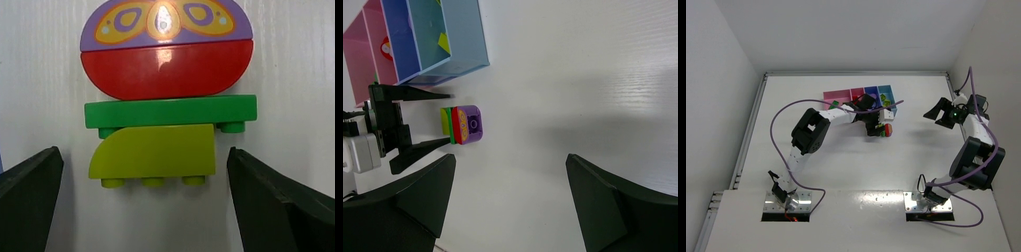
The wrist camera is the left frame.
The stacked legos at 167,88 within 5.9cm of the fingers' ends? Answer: Yes.
